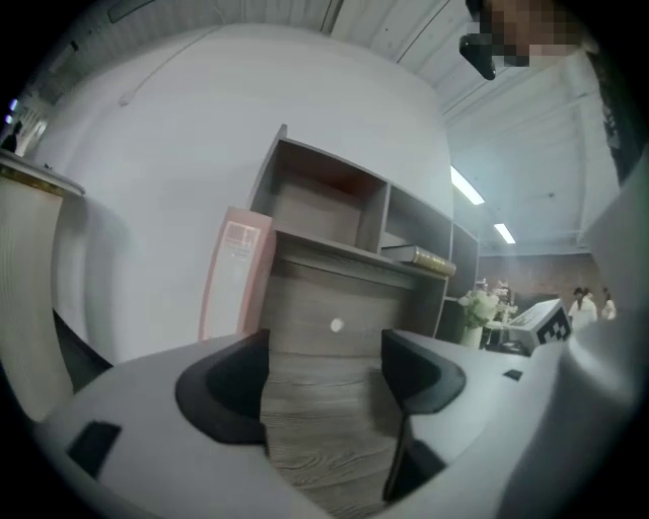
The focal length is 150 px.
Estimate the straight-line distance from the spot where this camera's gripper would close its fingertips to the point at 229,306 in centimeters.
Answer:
13.1

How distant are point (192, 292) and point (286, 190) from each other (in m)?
0.414

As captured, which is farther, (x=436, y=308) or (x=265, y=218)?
(x=436, y=308)

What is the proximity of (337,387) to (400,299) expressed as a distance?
37.6 centimetres

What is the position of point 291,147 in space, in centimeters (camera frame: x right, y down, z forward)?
(-8.6, -26.9, 31.8)

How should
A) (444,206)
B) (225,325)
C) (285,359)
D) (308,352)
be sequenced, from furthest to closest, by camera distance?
(444,206), (308,352), (285,359), (225,325)

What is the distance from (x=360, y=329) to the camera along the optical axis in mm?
493

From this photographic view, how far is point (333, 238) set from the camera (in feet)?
1.540

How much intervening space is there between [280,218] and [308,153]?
0.192m

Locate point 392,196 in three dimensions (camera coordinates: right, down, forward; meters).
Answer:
(0.201, -0.191, 0.427)

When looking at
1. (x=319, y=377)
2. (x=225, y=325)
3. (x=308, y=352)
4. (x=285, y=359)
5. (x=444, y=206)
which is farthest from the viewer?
(x=444, y=206)

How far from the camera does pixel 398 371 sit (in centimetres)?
6.6

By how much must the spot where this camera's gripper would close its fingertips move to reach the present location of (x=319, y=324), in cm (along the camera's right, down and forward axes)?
(-3.0, 15.3, 34.3)

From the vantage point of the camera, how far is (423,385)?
47mm

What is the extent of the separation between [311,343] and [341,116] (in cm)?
86.3

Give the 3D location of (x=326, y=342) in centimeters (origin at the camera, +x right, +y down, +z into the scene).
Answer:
(-0.3, 27.0, 45.8)

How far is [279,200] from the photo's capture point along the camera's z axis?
423 millimetres

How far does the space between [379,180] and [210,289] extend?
1.424 ft

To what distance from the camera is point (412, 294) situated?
1.815 ft

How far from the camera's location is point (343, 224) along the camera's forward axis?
479 mm

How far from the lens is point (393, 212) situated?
1.714ft

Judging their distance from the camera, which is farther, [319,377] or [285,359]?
[285,359]

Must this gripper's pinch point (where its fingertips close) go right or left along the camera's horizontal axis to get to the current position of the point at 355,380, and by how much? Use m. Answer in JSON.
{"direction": "right", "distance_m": 0.069}

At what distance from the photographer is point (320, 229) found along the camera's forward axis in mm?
458

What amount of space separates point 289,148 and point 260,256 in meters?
0.308

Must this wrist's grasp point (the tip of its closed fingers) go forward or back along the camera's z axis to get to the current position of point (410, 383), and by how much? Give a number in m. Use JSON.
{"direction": "back", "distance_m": 0.055}

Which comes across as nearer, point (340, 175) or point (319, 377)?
point (319, 377)
